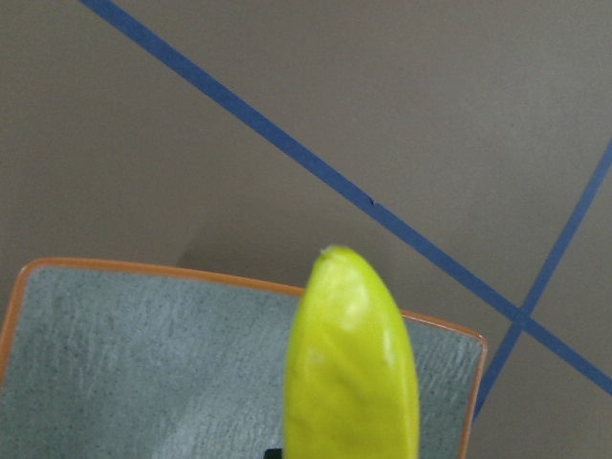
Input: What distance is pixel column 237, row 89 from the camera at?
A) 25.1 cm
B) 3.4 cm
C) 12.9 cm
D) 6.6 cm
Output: A
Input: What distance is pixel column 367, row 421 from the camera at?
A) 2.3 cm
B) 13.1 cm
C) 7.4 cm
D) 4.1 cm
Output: B
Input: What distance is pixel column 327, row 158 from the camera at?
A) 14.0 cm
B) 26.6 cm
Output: B
